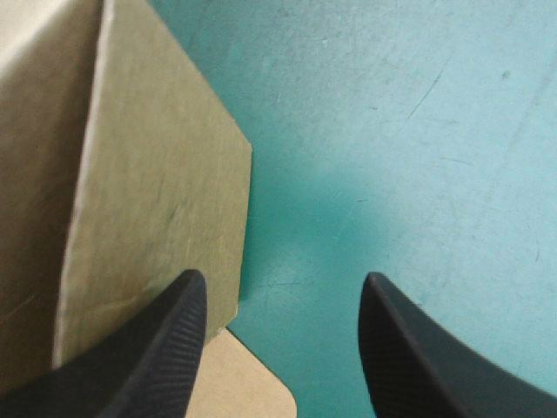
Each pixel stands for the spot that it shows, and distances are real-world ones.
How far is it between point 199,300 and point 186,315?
1.2 cm

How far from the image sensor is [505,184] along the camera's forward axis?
0.24 m

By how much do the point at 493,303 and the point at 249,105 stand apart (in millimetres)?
182

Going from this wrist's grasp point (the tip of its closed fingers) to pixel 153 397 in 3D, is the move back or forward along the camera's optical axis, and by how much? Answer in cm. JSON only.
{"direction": "back", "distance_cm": 4.5}

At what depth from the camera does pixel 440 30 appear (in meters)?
0.24

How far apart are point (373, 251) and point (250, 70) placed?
0.13 m

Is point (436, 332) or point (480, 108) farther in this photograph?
point (480, 108)

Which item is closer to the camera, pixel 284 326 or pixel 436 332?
pixel 436 332

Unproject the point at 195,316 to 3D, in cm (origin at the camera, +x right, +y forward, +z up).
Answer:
(-2.1, 10.9, -3.2)

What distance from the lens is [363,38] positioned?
0.818 feet

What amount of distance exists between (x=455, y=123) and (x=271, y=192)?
11.3 centimetres

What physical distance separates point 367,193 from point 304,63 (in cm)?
8.6

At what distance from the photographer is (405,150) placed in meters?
0.25

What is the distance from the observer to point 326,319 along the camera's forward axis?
0.853 ft

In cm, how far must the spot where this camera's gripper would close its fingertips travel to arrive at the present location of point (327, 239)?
13.9

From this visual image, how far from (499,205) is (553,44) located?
9.2 centimetres

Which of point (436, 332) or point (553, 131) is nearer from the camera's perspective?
point (436, 332)

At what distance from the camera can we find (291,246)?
26.1 centimetres

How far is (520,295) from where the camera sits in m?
0.24

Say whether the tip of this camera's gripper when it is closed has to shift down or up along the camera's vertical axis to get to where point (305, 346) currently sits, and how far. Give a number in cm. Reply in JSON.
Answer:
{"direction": "down", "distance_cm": 6.4}

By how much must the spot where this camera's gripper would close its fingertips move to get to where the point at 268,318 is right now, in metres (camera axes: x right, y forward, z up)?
(-0.007, 0.142, -0.047)

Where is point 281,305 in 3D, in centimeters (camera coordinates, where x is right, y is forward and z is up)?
(0.3, 26.3, -7.1)

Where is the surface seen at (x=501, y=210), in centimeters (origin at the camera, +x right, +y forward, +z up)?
(12.6, 24.4, -1.2)

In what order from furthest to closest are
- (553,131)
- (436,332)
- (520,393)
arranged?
(553,131) → (436,332) → (520,393)

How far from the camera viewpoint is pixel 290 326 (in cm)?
26.3

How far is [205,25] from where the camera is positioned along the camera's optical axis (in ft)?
0.86

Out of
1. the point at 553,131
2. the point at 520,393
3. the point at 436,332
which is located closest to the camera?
the point at 520,393
